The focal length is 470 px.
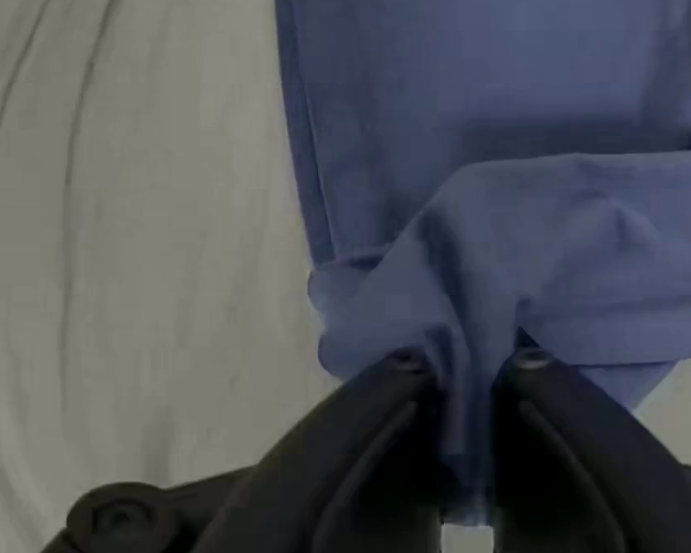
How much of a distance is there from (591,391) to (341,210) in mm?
83

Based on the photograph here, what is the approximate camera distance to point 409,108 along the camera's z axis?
0.13 meters

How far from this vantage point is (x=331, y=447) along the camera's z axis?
0.08m

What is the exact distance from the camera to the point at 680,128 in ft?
0.39

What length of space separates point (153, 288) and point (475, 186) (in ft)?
0.32

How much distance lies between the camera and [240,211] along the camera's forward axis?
136mm

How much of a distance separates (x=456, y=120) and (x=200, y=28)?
85 millimetres

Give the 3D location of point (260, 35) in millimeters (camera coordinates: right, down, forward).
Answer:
(-29, -71, 130)

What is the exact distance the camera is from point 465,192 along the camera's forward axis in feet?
0.39

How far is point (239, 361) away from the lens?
0.14 m

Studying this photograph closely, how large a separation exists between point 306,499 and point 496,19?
0.13 m

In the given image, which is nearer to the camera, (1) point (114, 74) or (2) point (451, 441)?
(2) point (451, 441)

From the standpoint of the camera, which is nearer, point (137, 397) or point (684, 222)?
point (684, 222)

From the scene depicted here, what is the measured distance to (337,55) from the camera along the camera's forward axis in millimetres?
129

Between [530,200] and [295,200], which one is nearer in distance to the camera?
[530,200]

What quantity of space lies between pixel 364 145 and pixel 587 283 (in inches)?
2.93

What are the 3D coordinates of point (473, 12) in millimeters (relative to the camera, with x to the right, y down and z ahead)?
(36, -78, 121)

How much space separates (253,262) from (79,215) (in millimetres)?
58

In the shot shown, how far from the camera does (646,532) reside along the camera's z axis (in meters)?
0.05

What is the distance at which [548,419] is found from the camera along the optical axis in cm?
7.5

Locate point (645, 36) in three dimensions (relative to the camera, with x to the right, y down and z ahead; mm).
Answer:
(99, -77, 120)
